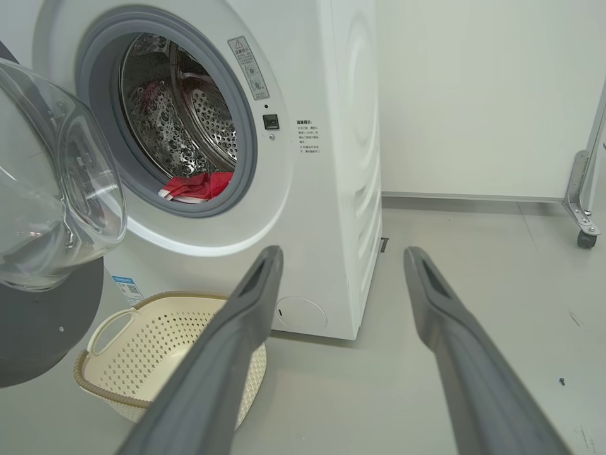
Seen from the camera, the surface at [317, 275] lies at a depth of 52.5 centimetres.
The camera depth at the surface at [134, 292] is 72.5 centimetres.
How much farther the surface at [147, 69] is than the surface at [324, 181] from the camera: 19.6 centimetres.
